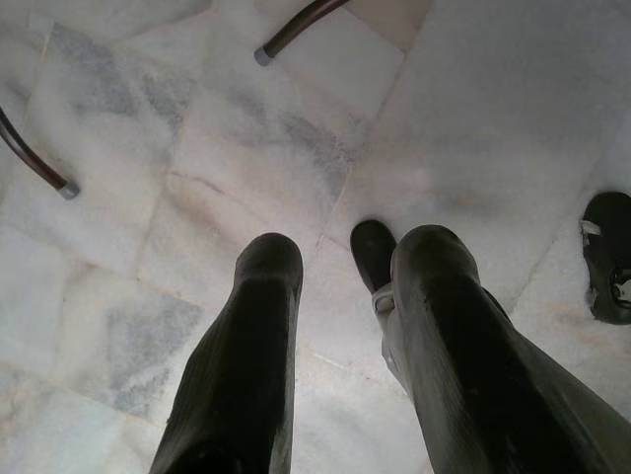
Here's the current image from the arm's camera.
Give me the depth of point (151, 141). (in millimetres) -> 639
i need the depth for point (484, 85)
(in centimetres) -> 57.7
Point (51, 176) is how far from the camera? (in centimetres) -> 62.0
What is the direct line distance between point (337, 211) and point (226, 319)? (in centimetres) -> 54.9
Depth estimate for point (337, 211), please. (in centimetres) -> 62.0
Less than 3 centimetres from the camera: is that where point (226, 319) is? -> no
